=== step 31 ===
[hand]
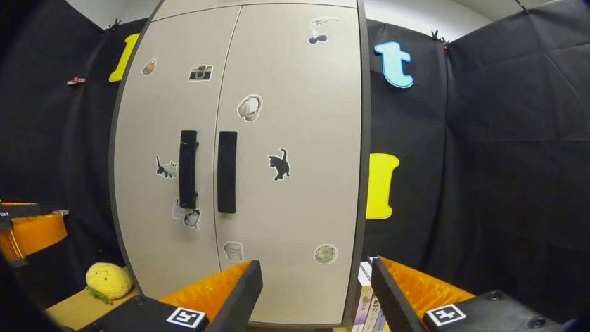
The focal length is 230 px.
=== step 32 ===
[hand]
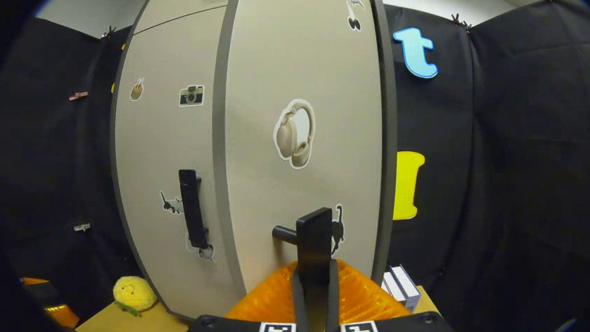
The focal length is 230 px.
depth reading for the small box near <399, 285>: 350 mm
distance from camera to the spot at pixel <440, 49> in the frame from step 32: 599 mm
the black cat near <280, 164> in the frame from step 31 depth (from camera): 364 mm
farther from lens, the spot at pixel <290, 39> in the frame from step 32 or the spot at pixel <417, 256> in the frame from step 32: the spot at pixel <417, 256> in the frame from step 32
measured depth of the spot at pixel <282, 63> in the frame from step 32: 140 mm
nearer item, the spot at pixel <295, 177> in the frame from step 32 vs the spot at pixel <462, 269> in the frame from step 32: the spot at pixel <295, 177> in the frame from step 32
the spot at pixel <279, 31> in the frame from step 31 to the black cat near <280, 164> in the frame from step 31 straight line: 288 mm
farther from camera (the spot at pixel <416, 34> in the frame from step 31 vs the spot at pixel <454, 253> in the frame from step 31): the spot at pixel <416, 34> in the frame from step 31
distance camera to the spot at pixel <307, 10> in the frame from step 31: 350 mm
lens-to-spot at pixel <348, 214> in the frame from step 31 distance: 367 mm
